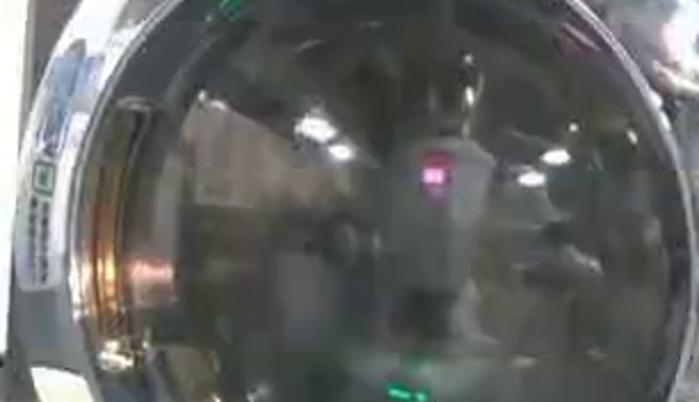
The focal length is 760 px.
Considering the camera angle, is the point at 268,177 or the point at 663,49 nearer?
the point at 663,49

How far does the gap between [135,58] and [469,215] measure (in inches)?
10.09

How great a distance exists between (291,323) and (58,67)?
0.244 m

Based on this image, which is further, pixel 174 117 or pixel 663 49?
pixel 174 117

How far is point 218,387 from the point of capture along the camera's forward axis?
23.91 inches

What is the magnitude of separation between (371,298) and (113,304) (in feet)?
0.632

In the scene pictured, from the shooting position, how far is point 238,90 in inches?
23.24

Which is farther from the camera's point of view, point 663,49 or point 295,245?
point 295,245

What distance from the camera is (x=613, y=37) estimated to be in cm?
44.6

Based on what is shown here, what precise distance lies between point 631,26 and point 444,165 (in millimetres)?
161

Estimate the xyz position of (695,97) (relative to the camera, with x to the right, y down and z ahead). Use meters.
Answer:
(0.202, -0.062, 0.423)

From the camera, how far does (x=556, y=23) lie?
0.470 metres

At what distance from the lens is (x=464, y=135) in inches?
21.09

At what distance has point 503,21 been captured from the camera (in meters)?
0.493

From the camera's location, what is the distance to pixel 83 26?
0.581m

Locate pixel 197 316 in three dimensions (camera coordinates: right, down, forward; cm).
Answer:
(-11.5, 9.1, 61.3)

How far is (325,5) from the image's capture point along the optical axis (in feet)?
1.791

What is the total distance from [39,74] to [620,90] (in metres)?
0.448

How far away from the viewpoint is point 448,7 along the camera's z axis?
0.510 m

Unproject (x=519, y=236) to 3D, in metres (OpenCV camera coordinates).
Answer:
(0.118, 0.024, 0.513)

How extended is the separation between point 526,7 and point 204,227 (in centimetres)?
29.4
